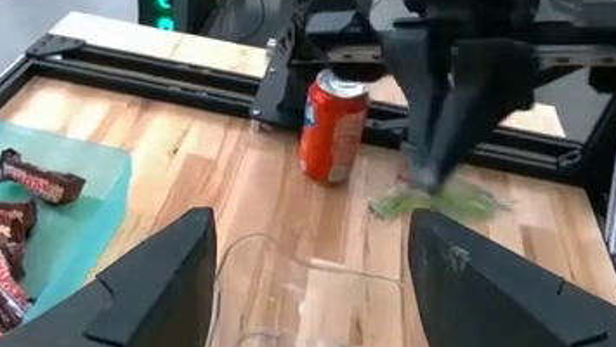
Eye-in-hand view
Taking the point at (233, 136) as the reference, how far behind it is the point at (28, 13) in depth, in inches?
Around 73.8 in deeper.
